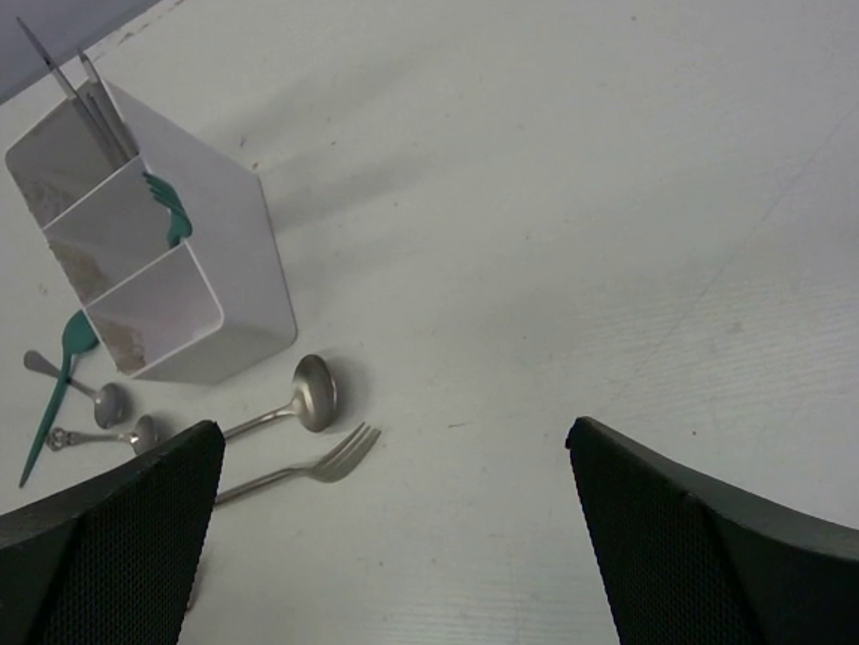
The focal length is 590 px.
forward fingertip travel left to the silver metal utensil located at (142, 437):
14.6 centimeters
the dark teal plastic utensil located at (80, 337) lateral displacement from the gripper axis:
Left 27.5 centimeters
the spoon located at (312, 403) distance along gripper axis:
12.4 centimeters
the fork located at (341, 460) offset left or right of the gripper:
Left 3.7 centimeters
